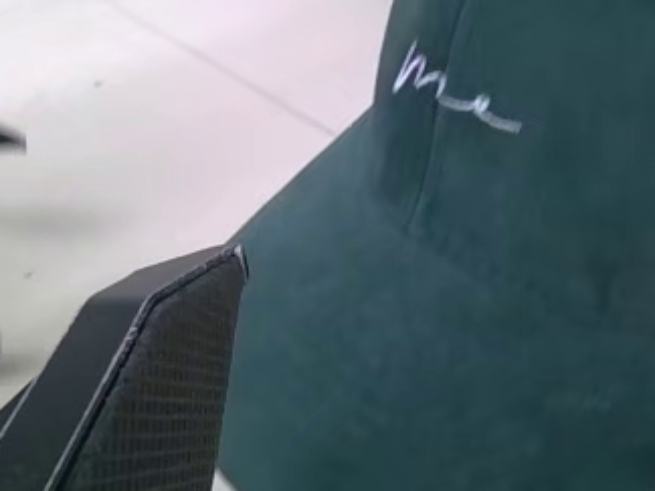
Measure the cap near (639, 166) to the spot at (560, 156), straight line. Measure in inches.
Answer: 0.7 inches
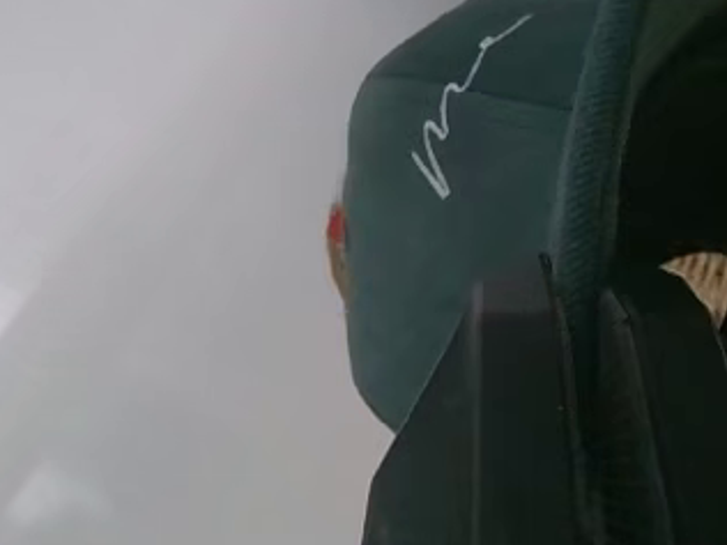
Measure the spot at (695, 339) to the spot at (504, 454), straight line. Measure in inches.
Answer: 0.8 inches
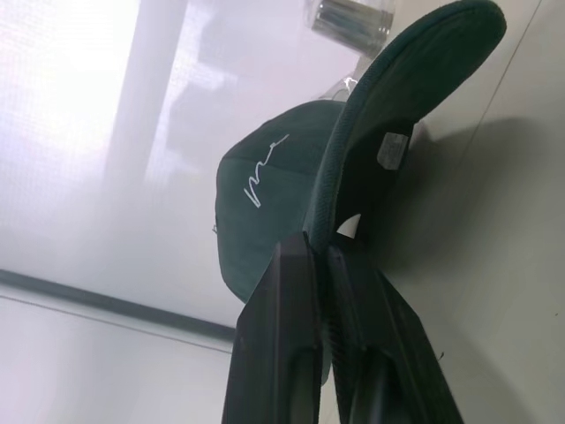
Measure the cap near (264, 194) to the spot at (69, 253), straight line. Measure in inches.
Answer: 30.6 inches
